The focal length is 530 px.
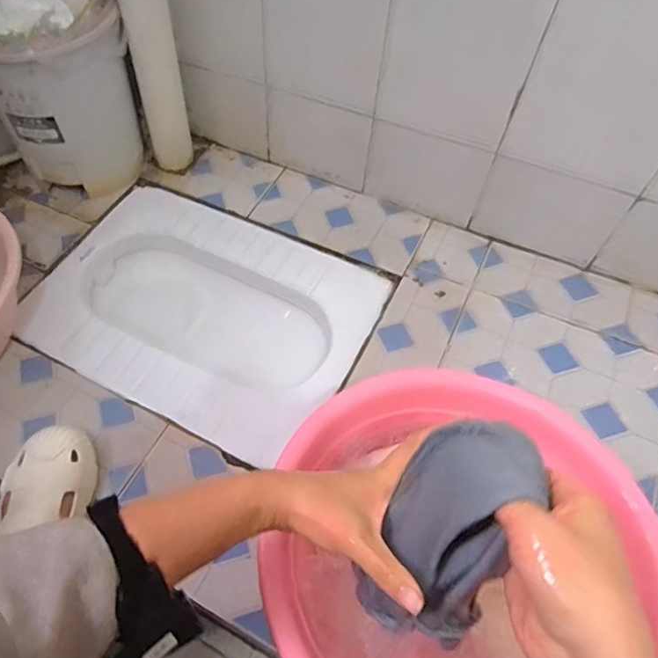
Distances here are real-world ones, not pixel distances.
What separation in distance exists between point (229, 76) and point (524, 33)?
18.57 inches

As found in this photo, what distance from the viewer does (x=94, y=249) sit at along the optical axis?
0.876m

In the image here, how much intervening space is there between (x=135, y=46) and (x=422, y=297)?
63.5cm

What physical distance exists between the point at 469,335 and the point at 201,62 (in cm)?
63.7

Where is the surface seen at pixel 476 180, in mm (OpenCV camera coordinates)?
(230, -236, 870)

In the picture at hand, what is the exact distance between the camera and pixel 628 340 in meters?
0.830

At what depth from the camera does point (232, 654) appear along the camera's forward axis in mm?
673

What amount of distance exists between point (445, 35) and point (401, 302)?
37.6 cm

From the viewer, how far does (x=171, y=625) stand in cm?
36.5

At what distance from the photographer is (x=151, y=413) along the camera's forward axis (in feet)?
2.386

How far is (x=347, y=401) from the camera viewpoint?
57.9 cm

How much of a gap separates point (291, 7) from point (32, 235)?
22.11 inches

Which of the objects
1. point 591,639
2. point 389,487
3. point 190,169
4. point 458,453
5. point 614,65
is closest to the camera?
point 591,639

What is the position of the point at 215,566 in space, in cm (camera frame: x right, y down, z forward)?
(-13.3, 27.7, 60.7)

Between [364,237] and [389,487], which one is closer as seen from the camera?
[389,487]

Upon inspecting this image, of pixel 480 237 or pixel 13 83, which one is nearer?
pixel 13 83

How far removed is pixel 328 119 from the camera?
909 millimetres

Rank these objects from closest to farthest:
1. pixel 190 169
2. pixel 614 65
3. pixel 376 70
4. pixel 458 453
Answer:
pixel 458 453
pixel 614 65
pixel 376 70
pixel 190 169

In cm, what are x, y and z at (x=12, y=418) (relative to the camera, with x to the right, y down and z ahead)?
(-44.3, 12.5, 69.6)

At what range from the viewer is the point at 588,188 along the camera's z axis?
0.808 meters

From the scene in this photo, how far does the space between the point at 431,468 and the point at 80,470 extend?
0.459m

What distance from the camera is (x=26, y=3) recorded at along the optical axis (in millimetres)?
701

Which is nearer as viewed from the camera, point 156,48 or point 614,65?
point 614,65
